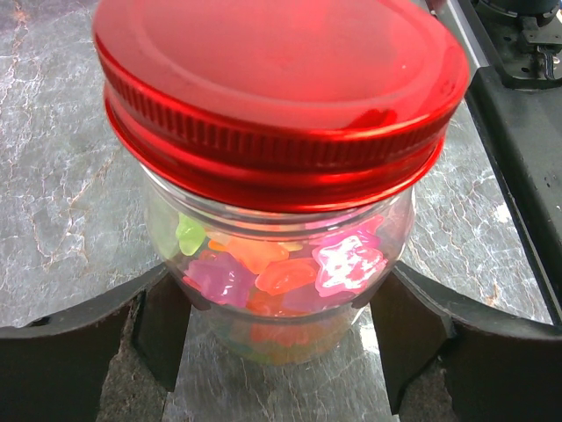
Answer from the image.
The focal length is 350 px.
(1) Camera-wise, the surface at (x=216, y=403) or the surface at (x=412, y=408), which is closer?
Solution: surface at (x=412, y=408)
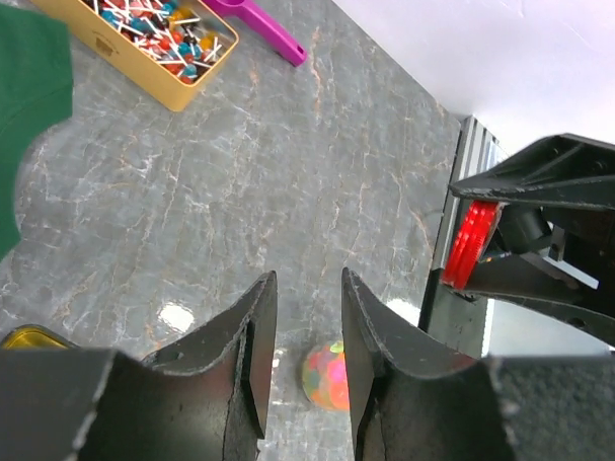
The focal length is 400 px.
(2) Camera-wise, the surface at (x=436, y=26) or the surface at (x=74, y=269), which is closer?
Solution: surface at (x=74, y=269)
